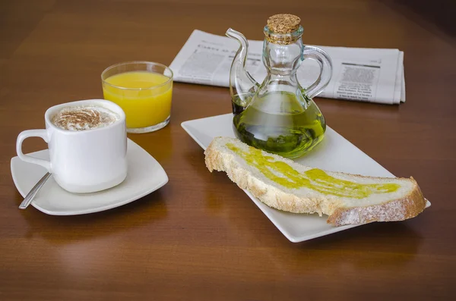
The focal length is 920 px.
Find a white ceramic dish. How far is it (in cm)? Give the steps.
Position in the image: (318, 157)
Opposite edges: (182, 125), (428, 205)
Span in the image = sqrt((428 - 182)^2 + (205 - 125)^2) = 259 px
Real span: about 23.5 cm
Distance from the camera = focal length * real span / span in the image = 920 * 23.5 / 259 = 83.5 cm
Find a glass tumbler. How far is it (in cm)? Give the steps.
Position in the image: (140, 93)
Opposite edges: (116, 64), (166, 124)
Span in the image = sqrt((166 - 116)^2 + (124 - 64)^2) = 78 px
Real span: about 7.7 cm
Distance from the camera = focal length * real span / span in the image = 920 * 7.7 / 78 = 90.8 cm
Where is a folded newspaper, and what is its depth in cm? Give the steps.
Position in the image: (343, 82)
Opposite edges: (177, 57), (403, 77)
Span in the image = sqrt((403 - 177)^2 + (77 - 57)^2) = 227 px
Real span: about 25.6 cm
Distance from the camera = focal length * real span / span in the image = 920 * 25.6 / 227 = 103.8 cm
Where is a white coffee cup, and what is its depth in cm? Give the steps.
Position in the image: (83, 151)
Opposite edges: (16, 143), (125, 155)
Span in the image = sqrt((125 - 16)^2 + (155 - 143)^2) = 110 px
Real span: about 9.1 cm
Distance from the camera = focal length * real span / span in the image = 920 * 9.1 / 110 = 76.1 cm
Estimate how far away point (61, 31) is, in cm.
115.1
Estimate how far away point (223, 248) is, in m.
0.73
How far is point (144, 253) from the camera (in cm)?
72.2
